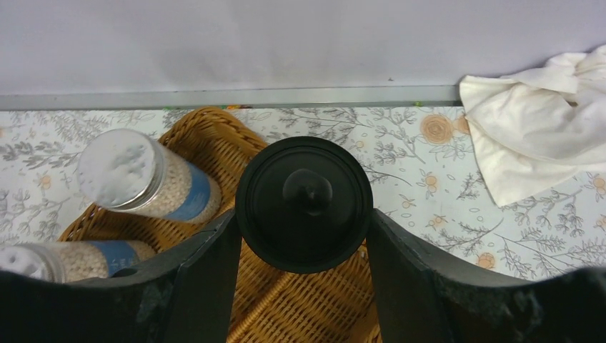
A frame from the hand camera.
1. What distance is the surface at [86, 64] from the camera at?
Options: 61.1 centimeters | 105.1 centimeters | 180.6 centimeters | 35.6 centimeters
35.6 centimeters
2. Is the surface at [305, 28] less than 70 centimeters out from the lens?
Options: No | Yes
Yes
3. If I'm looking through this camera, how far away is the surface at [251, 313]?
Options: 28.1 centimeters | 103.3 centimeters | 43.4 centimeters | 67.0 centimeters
28.1 centimeters
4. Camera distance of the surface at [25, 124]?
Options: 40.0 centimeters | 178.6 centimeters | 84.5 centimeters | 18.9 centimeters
40.0 centimeters
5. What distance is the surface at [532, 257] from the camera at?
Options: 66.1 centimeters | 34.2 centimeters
34.2 centimeters
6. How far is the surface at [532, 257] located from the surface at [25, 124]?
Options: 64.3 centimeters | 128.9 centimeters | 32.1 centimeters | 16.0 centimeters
64.3 centimeters
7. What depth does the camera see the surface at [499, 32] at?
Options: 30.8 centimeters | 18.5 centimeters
30.8 centimeters
